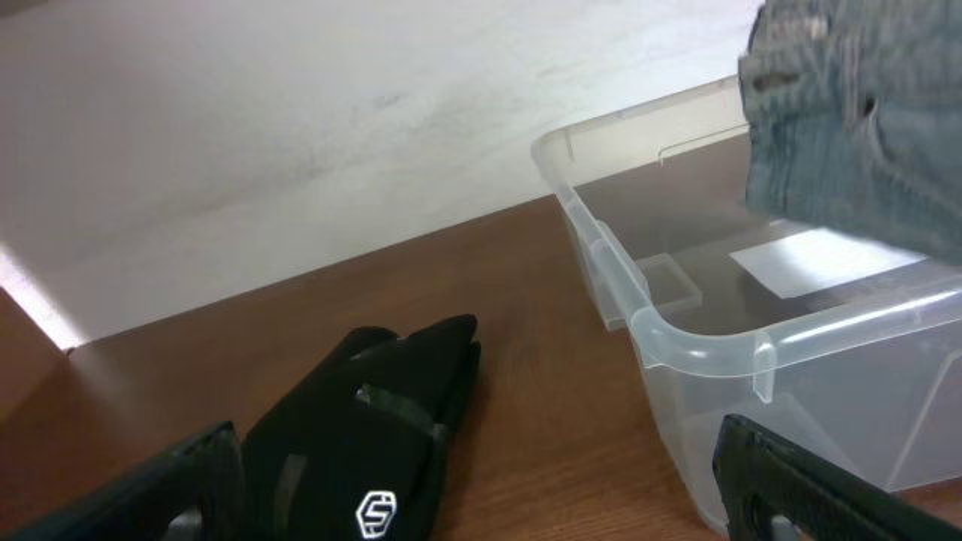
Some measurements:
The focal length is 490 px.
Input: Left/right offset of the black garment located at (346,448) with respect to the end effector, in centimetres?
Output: 7.5cm left or so.
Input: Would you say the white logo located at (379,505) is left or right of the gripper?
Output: For the white logo located at (379,505), it's left.
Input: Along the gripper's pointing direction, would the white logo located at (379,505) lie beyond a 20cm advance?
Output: no
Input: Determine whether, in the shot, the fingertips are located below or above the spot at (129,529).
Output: In the shot, the fingertips are above the spot at (129,529).
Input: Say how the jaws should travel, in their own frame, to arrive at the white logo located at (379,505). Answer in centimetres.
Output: It's 5.2cm left, 14.4cm down and 9.9cm forward in the gripper's frame.
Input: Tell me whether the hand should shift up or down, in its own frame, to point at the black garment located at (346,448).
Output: Move down.
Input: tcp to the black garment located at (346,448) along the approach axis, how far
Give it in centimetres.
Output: 12.8cm along the approach axis.
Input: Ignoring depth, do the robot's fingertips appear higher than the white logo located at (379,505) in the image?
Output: Yes.
